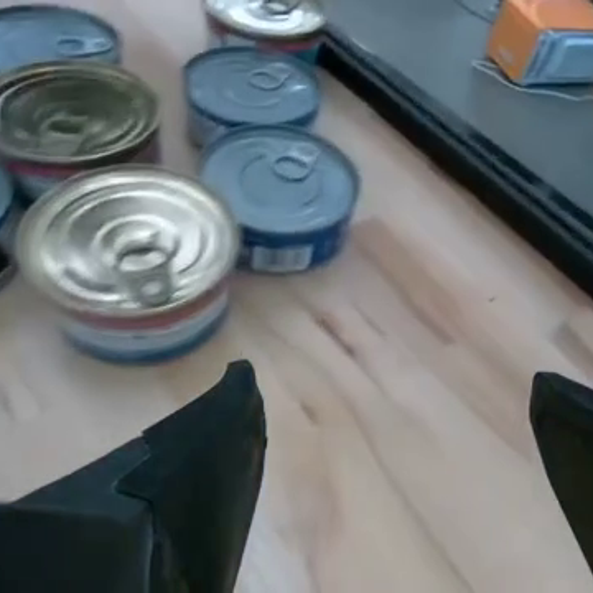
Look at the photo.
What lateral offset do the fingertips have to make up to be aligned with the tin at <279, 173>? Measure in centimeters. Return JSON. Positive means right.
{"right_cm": -5.1}
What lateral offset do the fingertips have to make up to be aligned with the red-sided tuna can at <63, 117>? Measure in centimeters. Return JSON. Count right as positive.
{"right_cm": -15.4}
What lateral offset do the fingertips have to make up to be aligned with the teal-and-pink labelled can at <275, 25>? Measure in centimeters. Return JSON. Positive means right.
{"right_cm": -6.5}
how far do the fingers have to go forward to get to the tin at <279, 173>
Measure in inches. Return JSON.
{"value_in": 7.5}
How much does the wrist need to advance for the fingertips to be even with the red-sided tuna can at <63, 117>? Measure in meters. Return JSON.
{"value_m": 0.179}
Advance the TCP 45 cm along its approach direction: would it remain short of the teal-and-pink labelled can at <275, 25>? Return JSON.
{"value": false}
